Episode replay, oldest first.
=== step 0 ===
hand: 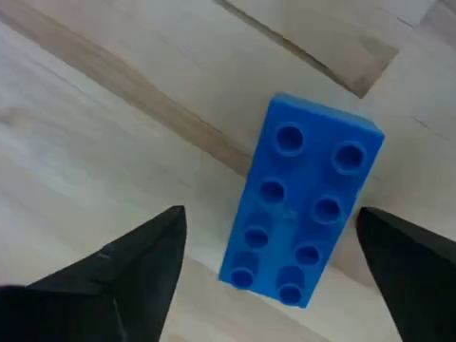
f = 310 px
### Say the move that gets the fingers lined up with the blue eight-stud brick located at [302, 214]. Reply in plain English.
You'd go 0.4 centimeters to the right and 1.3 centimeters up.

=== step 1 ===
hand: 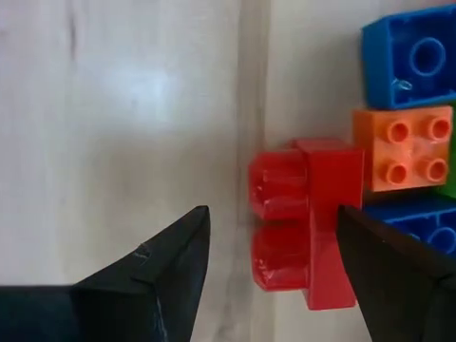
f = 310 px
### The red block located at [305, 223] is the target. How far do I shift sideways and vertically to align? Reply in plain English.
Move 1.0 centimeters to the right and 0.6 centimeters down.

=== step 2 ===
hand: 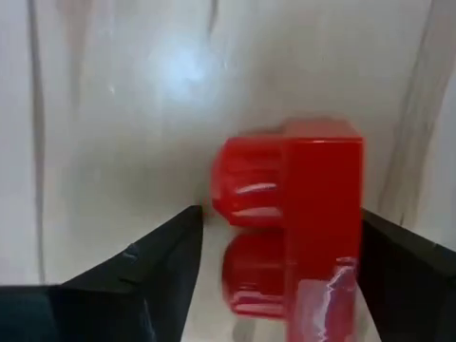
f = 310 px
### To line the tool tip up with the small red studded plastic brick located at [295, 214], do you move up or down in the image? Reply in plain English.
Up, in the camera frame.

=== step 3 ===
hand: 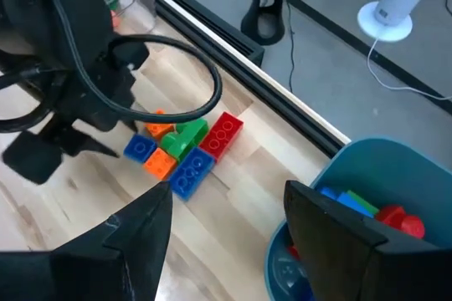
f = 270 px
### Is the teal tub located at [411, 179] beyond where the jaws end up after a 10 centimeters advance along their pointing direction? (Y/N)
Y

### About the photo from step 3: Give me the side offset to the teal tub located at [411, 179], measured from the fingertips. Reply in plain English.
Probably 18.6 centimeters to the right.

